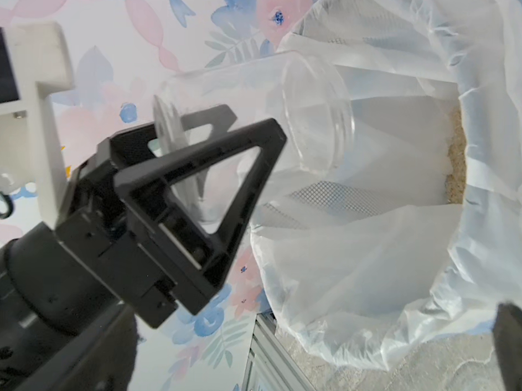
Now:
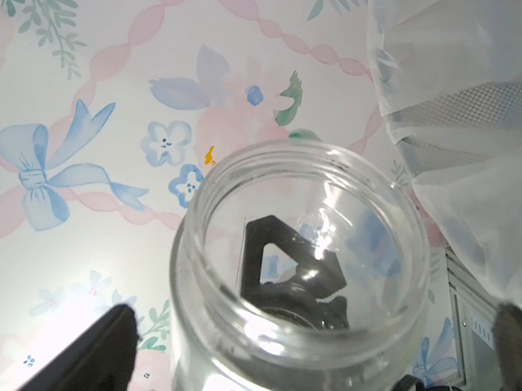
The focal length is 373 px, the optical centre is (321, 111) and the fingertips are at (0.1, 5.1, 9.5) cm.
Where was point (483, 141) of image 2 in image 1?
[311, 216]
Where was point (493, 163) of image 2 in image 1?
[311, 234]
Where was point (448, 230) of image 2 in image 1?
[266, 276]
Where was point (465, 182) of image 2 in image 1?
[289, 242]
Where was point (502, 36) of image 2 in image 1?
[346, 148]
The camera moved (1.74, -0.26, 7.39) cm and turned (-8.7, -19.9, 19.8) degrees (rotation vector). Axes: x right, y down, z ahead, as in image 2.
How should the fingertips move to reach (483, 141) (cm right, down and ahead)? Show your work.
Match in image 1: (311, 216)
Lens distortion: small, but non-square pixels can throw off triangulation
Estimated depth ~ 26.8 cm
Right of the camera ~ 11.7 cm
Down from the camera ~ 2.0 cm
From the fingertips = (right, down, depth) - fingertips = (11.7, 2.0, 26.8) - (0.1, 5.1, 9.5) = (11.6, -3.1, 17.3) cm
Between the fingers? no
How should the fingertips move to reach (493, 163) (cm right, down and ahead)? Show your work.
Match in image 1: (311, 234)
Lens distortion: small, but non-square pixels can throw off triangulation
Estimated depth ~ 24.5 cm
Right of the camera ~ 11.4 cm
Down from the camera ~ 3.2 cm
From the fingertips = (right, down, depth) - fingertips = (11.4, 3.2, 24.5) - (0.1, 5.1, 9.5) = (11.3, -1.9, 15.0) cm
Between the fingers? no
